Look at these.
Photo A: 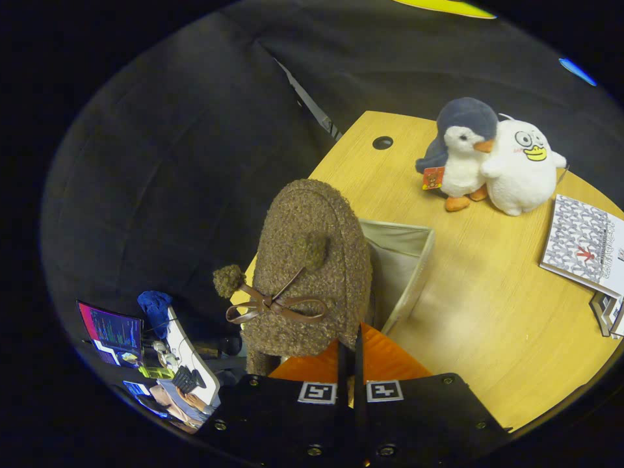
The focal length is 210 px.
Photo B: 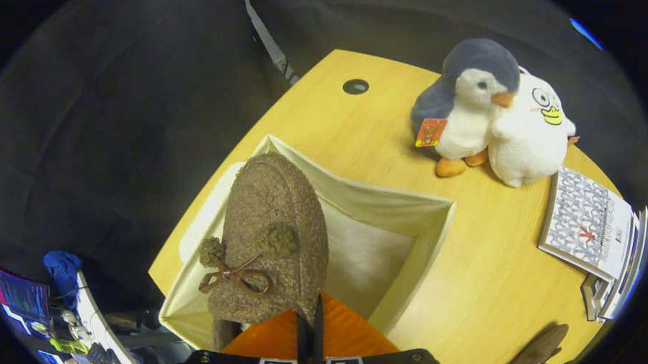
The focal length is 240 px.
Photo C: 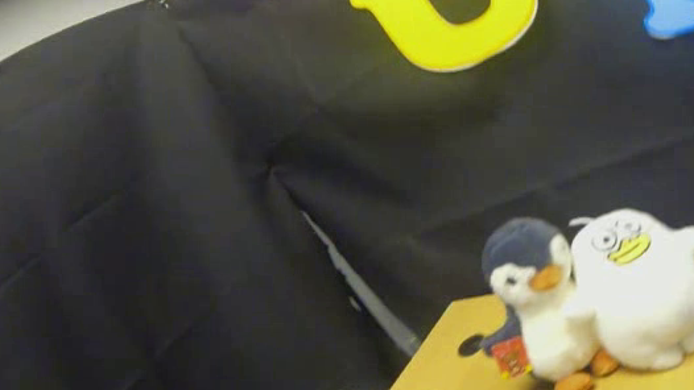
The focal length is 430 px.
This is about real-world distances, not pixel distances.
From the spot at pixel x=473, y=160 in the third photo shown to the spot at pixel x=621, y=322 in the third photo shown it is 0.465 m.
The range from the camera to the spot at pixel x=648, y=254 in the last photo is 0.337 m.
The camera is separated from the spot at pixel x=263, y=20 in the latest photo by 0.908 m.
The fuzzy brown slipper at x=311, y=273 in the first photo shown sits 0.126 m from the camera.
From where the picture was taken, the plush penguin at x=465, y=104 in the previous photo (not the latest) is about 0.231 m away.
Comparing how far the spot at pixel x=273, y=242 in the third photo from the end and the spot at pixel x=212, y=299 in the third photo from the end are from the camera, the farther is the spot at pixel x=212, y=299 in the third photo from the end.
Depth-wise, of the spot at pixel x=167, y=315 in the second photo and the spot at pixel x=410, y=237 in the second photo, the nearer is the spot at pixel x=167, y=315 in the second photo.
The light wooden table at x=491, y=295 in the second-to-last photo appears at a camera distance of 0.243 m.
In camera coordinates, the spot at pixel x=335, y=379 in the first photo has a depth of 0.072 m.
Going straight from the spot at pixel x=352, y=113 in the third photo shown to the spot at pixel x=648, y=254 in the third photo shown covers 0.658 m.
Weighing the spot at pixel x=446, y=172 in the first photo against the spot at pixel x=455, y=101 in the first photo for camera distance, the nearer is the spot at pixel x=455, y=101 in the first photo.
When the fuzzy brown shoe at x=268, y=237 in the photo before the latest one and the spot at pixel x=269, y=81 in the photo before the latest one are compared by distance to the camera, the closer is the fuzzy brown shoe at x=268, y=237 in the photo before the latest one.
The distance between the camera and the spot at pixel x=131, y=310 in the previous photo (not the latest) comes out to 0.750 m.
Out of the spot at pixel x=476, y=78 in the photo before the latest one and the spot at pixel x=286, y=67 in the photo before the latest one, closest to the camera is the spot at pixel x=476, y=78 in the photo before the latest one.
